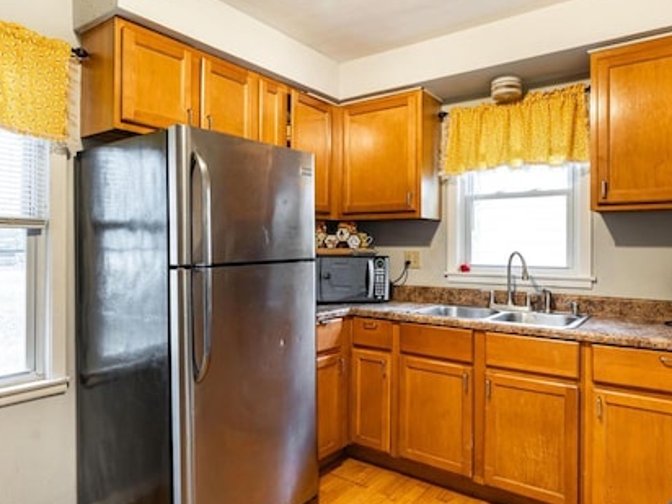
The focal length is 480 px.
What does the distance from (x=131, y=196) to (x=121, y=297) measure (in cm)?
40

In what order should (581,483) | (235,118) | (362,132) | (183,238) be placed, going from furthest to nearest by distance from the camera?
(362,132)
(235,118)
(581,483)
(183,238)

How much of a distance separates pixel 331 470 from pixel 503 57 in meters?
2.40

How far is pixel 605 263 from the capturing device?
99.9 inches

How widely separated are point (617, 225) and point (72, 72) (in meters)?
2.72

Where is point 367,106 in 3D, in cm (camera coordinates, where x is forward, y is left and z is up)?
(303, -20, 92)

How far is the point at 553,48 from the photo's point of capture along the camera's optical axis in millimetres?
2325

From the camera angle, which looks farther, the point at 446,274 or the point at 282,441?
the point at 446,274

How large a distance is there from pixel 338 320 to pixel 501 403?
92 centimetres

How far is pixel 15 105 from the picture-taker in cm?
188

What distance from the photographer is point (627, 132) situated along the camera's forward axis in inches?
85.4

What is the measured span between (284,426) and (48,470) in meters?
1.02

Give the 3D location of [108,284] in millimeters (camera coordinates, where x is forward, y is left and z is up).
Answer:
(1964, 921, -132)

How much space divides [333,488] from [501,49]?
2.43 meters

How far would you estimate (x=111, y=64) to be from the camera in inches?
78.1

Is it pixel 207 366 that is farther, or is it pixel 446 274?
pixel 446 274

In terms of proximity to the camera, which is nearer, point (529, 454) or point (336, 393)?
point (529, 454)

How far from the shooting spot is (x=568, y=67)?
251 centimetres

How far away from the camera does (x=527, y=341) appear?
2.18 meters

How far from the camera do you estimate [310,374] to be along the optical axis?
2234mm

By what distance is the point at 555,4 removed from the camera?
2.31 metres

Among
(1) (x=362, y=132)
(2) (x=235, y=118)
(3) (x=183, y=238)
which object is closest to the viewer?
(3) (x=183, y=238)

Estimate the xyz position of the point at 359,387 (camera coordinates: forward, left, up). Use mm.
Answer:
(2727, -134, -763)
